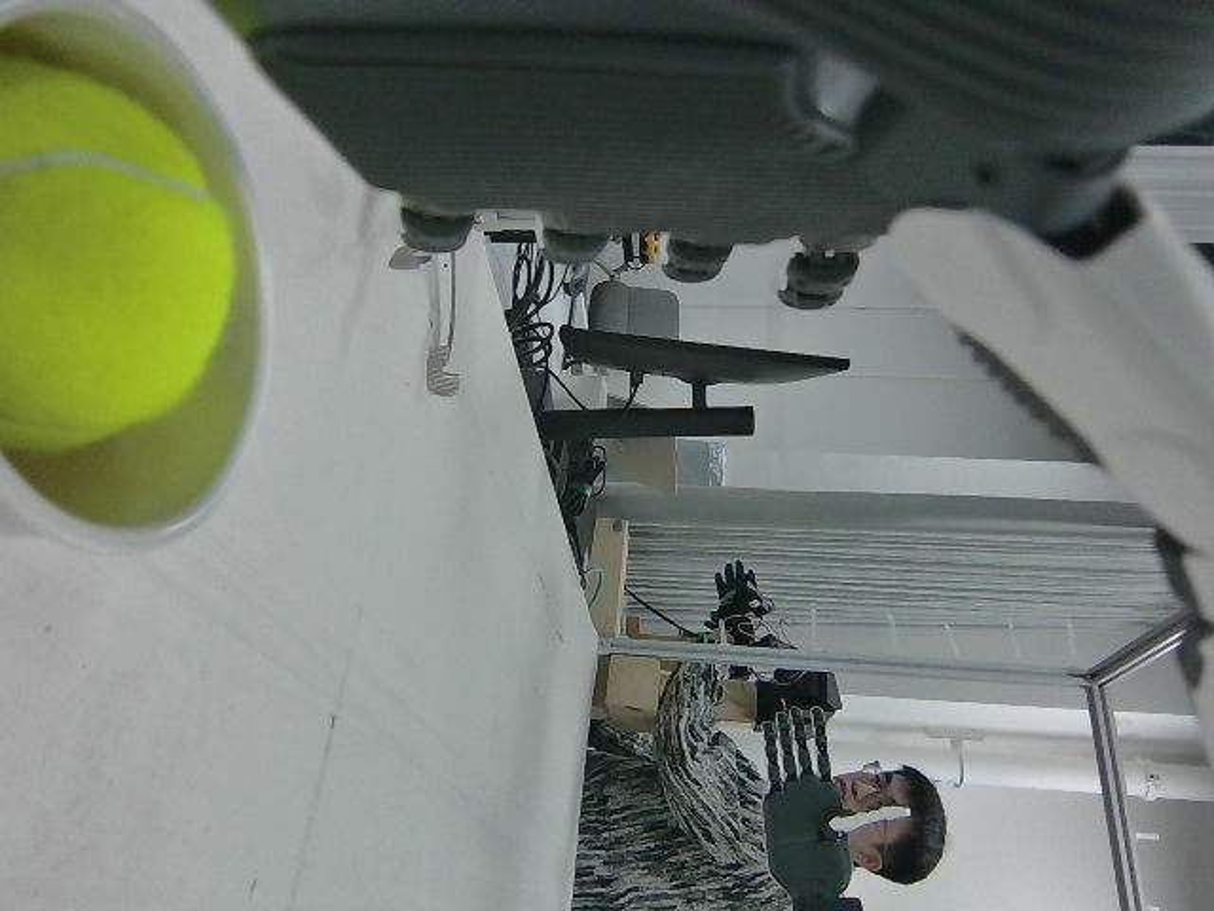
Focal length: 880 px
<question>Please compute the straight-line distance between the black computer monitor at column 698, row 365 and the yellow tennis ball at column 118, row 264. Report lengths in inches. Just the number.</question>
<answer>34.8</answer>
